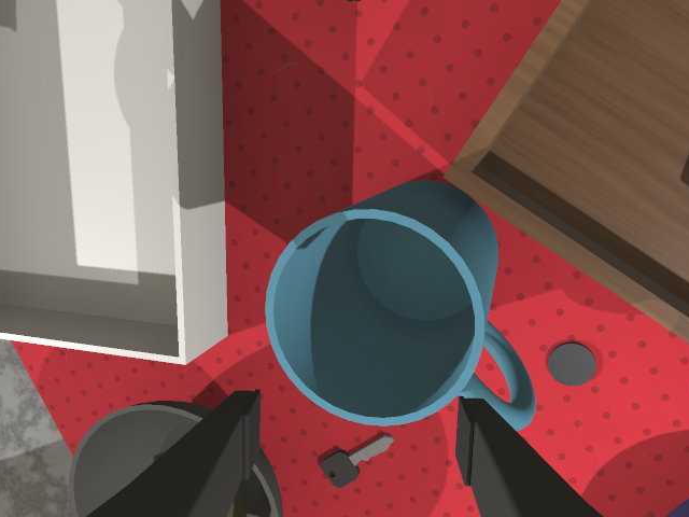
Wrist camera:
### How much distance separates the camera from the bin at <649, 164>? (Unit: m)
0.256

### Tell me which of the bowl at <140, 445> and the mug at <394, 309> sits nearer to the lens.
mug

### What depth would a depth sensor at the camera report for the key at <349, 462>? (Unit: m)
0.330

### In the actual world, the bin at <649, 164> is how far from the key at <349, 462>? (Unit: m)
0.217

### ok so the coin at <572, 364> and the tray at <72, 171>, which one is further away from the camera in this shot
tray

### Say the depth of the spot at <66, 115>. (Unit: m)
0.336

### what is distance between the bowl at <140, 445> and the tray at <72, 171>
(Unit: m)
0.164

